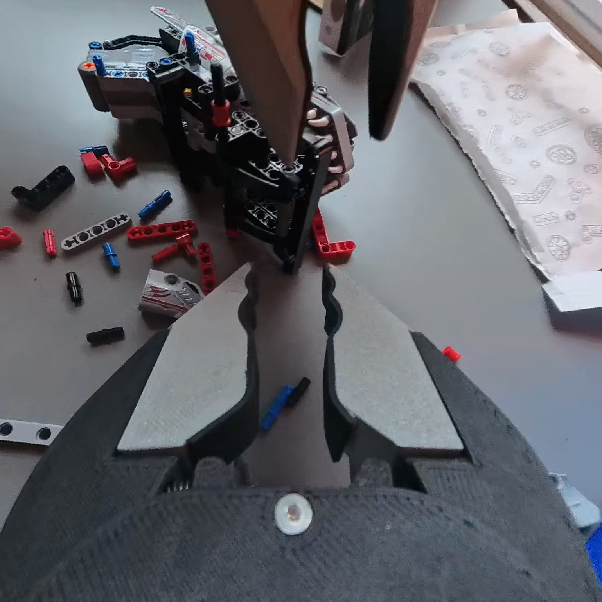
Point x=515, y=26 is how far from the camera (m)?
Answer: Depth: 0.29 meters.
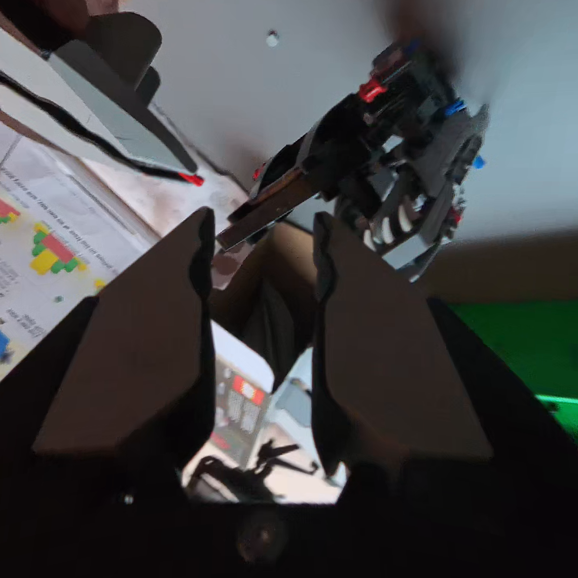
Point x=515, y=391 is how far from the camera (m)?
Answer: Depth: 0.08 meters.
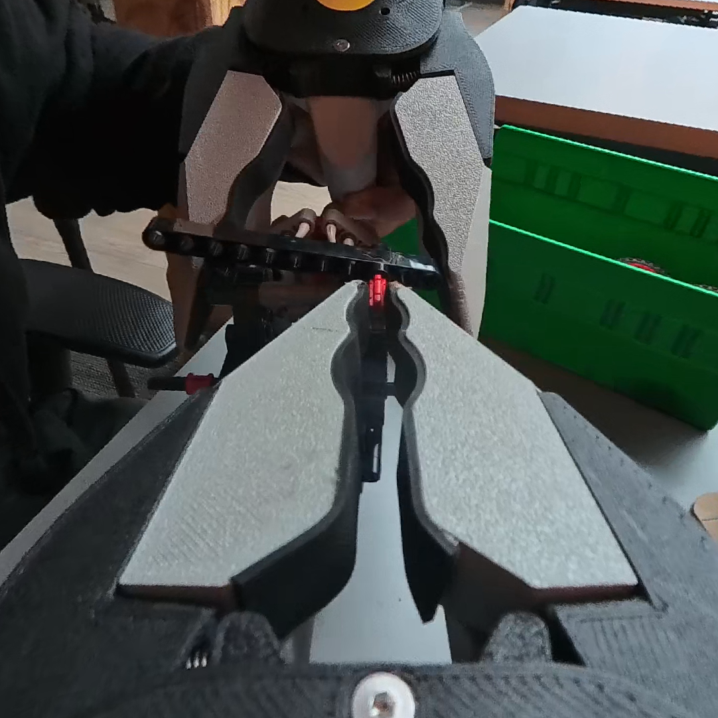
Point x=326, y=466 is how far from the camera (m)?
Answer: Depth: 0.08 meters.
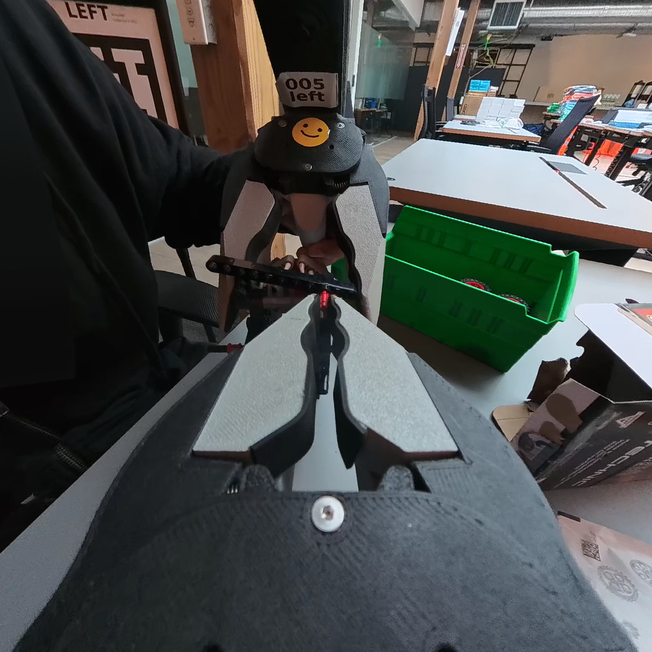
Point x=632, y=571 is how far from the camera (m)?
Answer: Depth: 0.20 meters.
